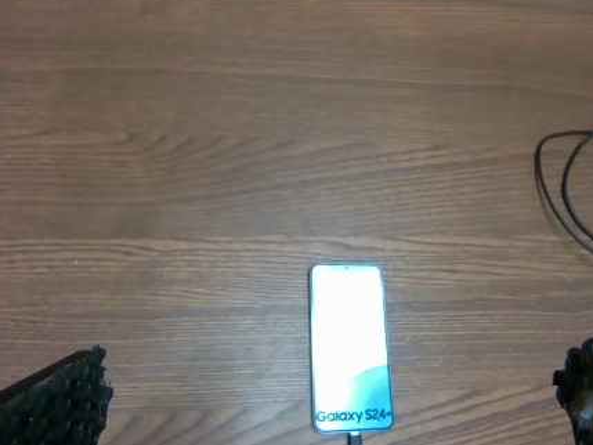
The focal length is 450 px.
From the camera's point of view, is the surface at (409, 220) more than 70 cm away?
No

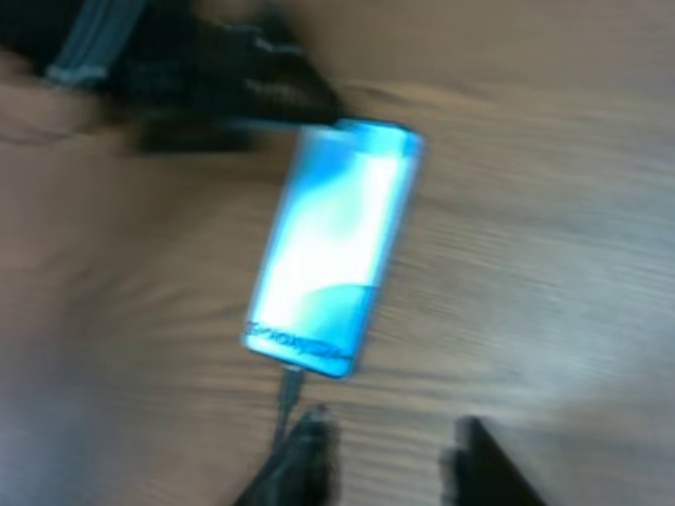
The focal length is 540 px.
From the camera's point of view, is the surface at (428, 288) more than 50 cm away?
No

